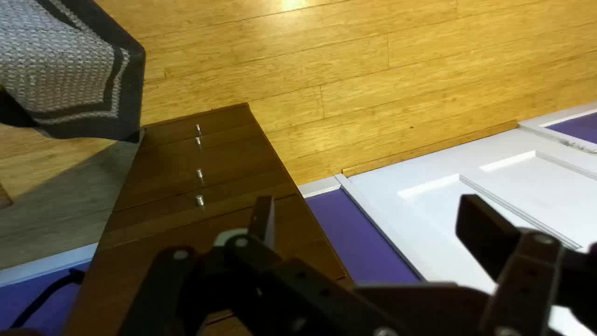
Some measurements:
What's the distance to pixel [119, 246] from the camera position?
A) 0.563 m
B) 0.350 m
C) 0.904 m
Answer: A) 0.563 m
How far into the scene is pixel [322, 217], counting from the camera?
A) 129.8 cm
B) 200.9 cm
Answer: A) 129.8 cm
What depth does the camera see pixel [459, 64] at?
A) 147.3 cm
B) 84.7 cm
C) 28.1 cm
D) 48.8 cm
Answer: A) 147.3 cm
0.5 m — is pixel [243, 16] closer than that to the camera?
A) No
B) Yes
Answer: A) No
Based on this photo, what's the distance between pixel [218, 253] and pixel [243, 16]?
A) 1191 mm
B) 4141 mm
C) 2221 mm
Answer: A) 1191 mm
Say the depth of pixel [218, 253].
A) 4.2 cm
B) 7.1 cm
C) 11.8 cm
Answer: C) 11.8 cm
